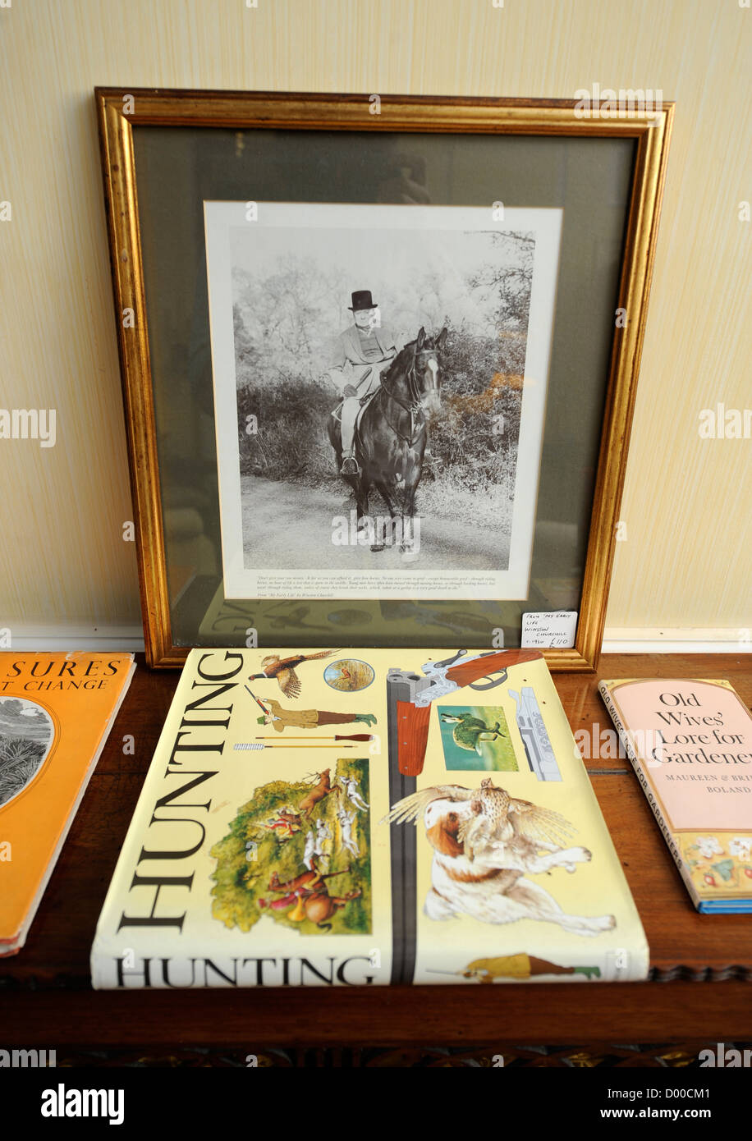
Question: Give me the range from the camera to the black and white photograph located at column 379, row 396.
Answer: 71.5 centimeters

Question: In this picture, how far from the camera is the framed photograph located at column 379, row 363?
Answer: 70.7 centimeters

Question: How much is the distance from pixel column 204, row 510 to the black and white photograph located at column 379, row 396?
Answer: 16.2 centimeters

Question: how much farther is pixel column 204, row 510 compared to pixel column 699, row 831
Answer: 10.0 centimeters

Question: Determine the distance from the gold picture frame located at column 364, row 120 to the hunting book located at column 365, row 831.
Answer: 47.2 centimeters

